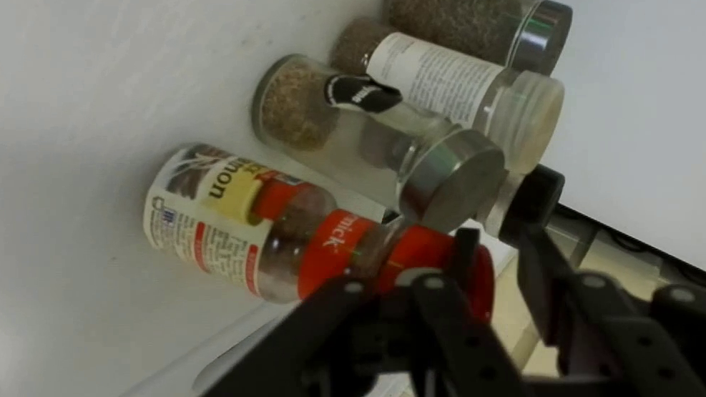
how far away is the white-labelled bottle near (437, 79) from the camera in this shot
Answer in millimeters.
~229 millimeters
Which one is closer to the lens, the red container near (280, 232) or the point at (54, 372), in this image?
the red container near (280, 232)
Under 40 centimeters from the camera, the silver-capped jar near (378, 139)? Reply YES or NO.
YES
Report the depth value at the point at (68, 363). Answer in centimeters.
~20.6 centimeters
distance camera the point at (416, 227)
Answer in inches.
~6.4 inches
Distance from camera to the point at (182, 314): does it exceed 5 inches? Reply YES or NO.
YES
